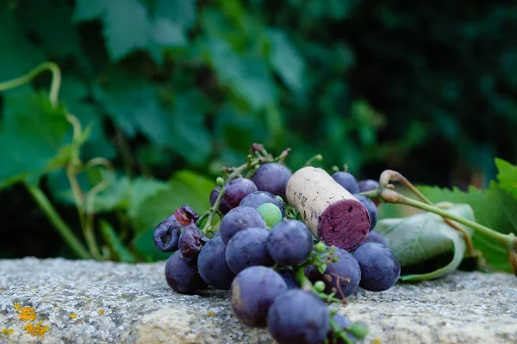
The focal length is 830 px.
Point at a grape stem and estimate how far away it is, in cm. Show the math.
Position in the image: (425, 199)
Edges: (385, 170), (480, 252)
Size in the image = sqrt((480 - 385)^2 + (252 - 170)^2) = 125 px
Actual size ≈ 5.7 cm
Depth = focal length * actual size / size in the image = 830 * 5.7 / 125 = 37.8 cm
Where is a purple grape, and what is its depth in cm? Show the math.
Position in the image: (255, 294)
Edges: (242, 322), (268, 267)
Size in the image = sqrt((268 - 242)^2 + (322 - 267)^2) = 61 px
Actual size ≈ 2.2 cm
Depth = focal length * actual size / size in the image = 830 * 2.2 / 61 = 29.9 cm
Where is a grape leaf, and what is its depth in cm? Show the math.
Position in the image: (426, 240)
Edges: (387, 242), (470, 232)
Size in the image = sqrt((470 - 387)^2 + (242 - 232)^2) = 84 px
Actual size ≈ 4.0 cm
Depth = focal length * actual size / size in the image = 830 * 4.0 / 84 = 39.5 cm
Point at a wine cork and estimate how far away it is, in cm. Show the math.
Position in the image: (328, 208)
Edges: (293, 175), (362, 242)
Size in the image = sqrt((362 - 293)^2 + (242 - 175)^2) = 96 px
Actual size ≈ 4.0 cm
Depth = focal length * actual size / size in the image = 830 * 4.0 / 96 = 34.6 cm
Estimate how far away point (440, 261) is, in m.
0.402
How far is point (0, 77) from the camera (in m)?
0.577
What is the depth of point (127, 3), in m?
0.566
